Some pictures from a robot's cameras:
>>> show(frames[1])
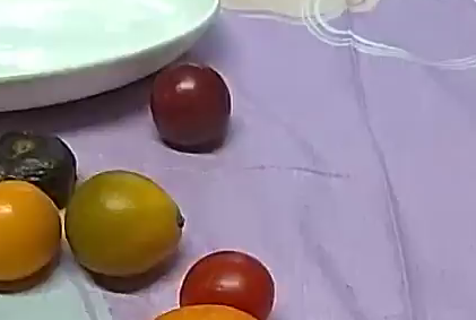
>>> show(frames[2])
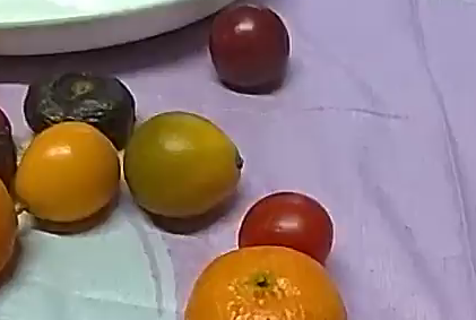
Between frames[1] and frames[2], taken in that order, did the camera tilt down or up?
Down

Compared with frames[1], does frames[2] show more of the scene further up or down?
Down

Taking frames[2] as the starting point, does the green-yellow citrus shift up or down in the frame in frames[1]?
Down

